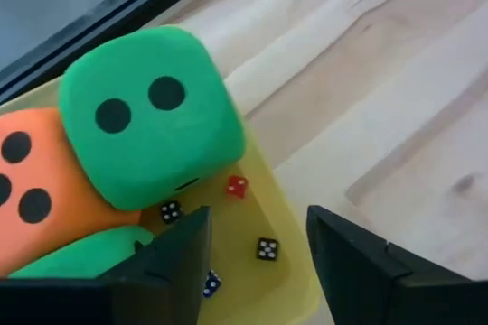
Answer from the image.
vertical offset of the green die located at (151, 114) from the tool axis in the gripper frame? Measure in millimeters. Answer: 31 mm up
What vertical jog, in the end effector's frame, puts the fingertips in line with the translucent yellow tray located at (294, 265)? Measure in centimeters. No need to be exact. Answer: 8 cm down
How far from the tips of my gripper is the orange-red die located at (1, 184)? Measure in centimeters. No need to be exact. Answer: about 13 cm
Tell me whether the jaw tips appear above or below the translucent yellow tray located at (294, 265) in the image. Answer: above
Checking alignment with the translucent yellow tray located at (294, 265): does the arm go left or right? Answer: right
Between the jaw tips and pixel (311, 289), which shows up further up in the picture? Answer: the jaw tips
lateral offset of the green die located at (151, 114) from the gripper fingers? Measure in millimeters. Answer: 50 mm left
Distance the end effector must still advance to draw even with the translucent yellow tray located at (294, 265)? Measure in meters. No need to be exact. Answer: about 0.07 m
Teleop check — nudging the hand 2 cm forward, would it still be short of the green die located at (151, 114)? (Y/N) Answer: Y
